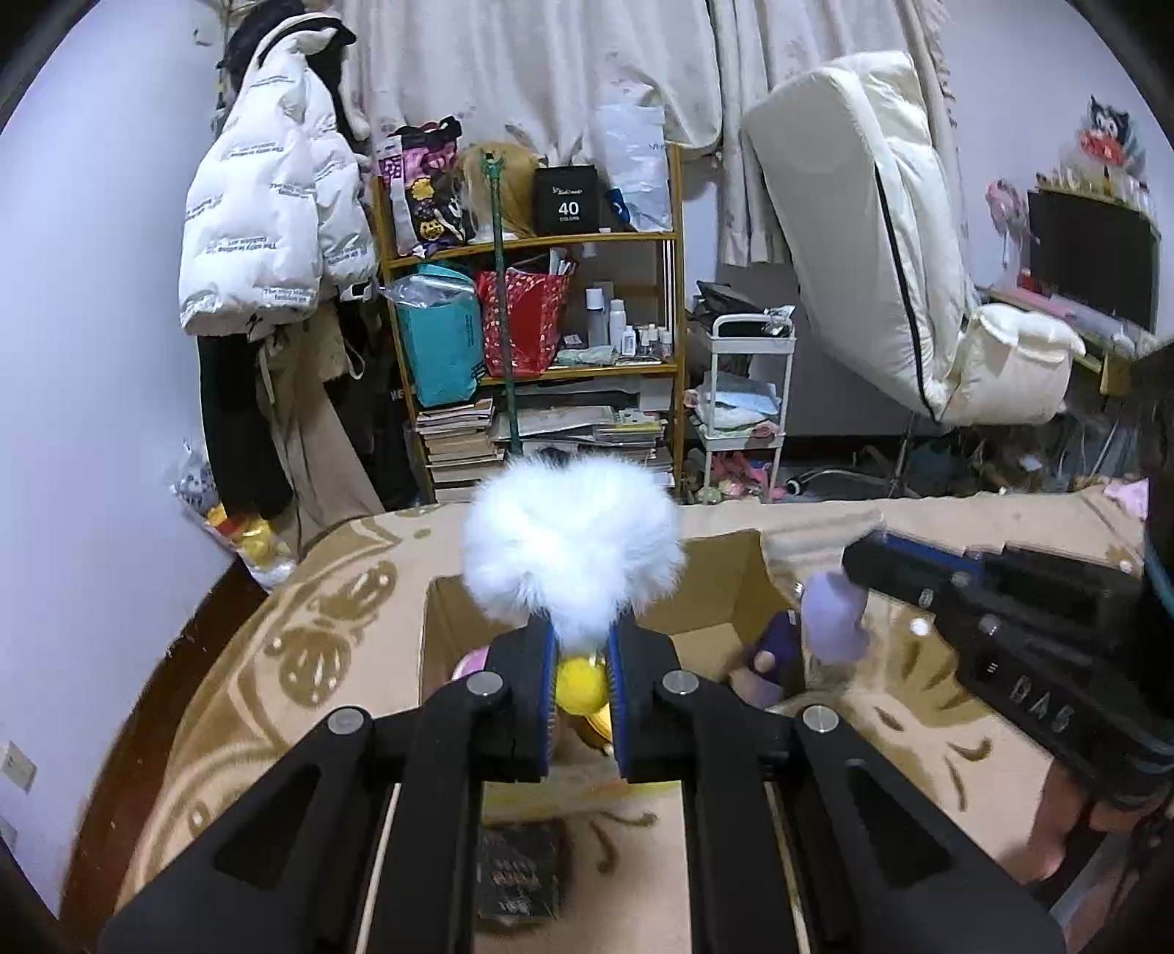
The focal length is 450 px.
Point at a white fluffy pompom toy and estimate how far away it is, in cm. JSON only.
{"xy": [573, 544], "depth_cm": 10.7}
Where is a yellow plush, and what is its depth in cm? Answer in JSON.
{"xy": [584, 683], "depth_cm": 10.2}
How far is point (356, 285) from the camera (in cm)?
82.9
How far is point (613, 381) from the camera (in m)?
1.137
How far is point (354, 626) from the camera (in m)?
0.400
